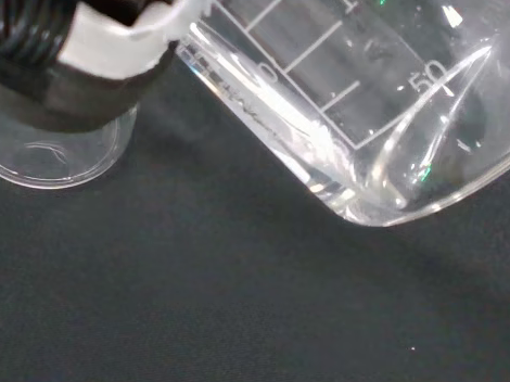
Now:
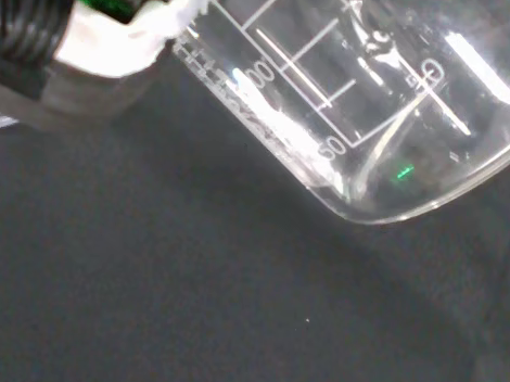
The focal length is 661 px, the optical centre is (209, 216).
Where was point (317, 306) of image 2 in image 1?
[421, 333]
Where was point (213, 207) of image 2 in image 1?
[294, 240]
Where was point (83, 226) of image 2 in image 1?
[164, 270]
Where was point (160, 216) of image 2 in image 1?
[240, 254]
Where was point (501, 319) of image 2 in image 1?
out of view
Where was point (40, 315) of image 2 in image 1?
[131, 362]
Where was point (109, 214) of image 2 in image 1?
[188, 256]
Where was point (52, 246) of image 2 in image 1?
[136, 293]
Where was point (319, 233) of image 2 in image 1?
[412, 257]
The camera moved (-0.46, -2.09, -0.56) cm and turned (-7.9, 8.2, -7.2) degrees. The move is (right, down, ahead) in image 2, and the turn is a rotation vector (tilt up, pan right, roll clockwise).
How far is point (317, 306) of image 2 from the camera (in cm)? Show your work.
In image 1: (421, 333)
Lens distortion: small
Without the rotation = (421, 333) rotated by (7.9, -8.2, 7.2) degrees = (308, 257)
Shift in y = 257 - 306 = -49 px
Pixels from centre = 257 - 216 = 41 px
Depth = (focal length × move down - pixels from centre × move ahead) / shift = (661 × (-2.09) - 41 × (-0.56)) / (-49) = (-1381.49 - (-22.96)) / (-49) = -1358.53 / (-49) = 27.7 cm
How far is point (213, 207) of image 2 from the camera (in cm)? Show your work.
In image 1: (294, 240)
Lens distortion: small
Without the rotation = (294, 240) rotated by (7.9, -8.2, 7.2) degrees = (201, 153)
Shift in y = 153 - 207 = -54 px
Pixels from centre = 153 - 216 = -63 px
Depth = (focal length × move down - pixels from centre × move ahead) / shift = (661 × (-2.09) - (-63) × (-0.56)) / (-54) = (-1381.49 - 35.28) / (-54) = -1416.77 / (-54) = 26.2 cm
